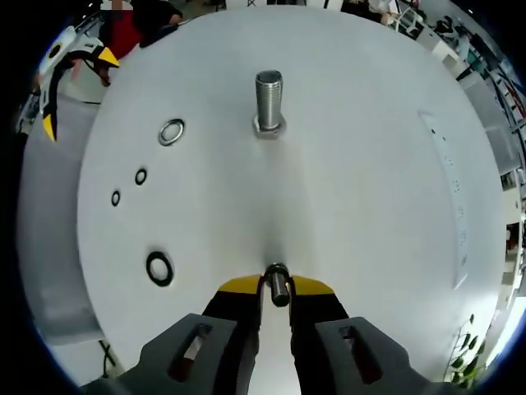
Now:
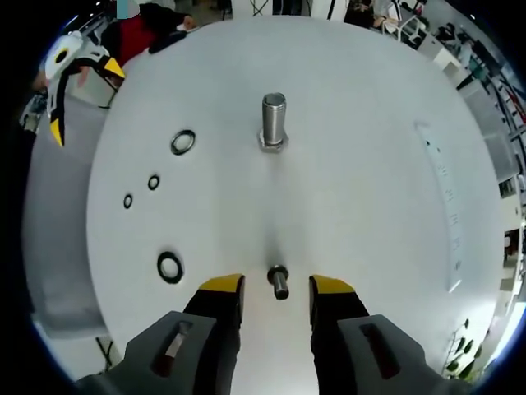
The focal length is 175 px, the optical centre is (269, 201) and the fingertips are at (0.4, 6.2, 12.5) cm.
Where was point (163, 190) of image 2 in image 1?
[151, 184]
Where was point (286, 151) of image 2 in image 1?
[283, 137]
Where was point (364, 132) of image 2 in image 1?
[367, 119]
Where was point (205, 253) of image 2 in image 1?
[196, 253]
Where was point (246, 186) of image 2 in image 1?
[239, 176]
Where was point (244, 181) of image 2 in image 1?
[237, 170]
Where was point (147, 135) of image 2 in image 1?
[136, 128]
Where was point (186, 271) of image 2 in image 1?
[176, 272]
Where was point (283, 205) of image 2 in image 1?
[281, 196]
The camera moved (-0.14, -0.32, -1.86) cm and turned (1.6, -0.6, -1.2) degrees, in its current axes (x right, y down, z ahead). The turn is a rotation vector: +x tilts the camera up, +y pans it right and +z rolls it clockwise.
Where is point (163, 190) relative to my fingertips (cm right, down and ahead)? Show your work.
Same point in image 1: (151, 184)
Lens distortion: too large to triangulate
Depth ≈ 17.0 cm
Right of the camera ≈ -11.8 cm
Down from the camera ≈ -1.2 cm
Offset = (right, down, depth) - fingertips = (-11.8, -1.2, 17.0) - (0.4, 6.2, 12.5) = (-12.2, -7.4, 4.5) cm
Between the fingers? no
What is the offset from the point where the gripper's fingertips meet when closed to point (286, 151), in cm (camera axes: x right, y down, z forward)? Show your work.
Same point in image 1: (283, 137)
Lens distortion: small
Corrected for the turn = (283, 137) rotated by (-1.6, 0.6, 1.2) degrees = (286, 143)
Parallax in y = 143 - 151 = -8 px, too small to triangulate
Depth ≈ 17.8 cm
Right of the camera = (x - centre x) * depth / focal length = (286 - 269) * 17.8 / 175 = 1.7 cm
Down from the camera = (y - centre y) * depth / focal length = (151 - 201) * 17.8 / 175 = -5.1 cm
Offset = (right, down, depth) - fingertips = (1.7, -5.1, 17.8) - (0.4, 6.2, 12.5) = (1.3, -11.3, 5.3) cm
Between the fingers? no
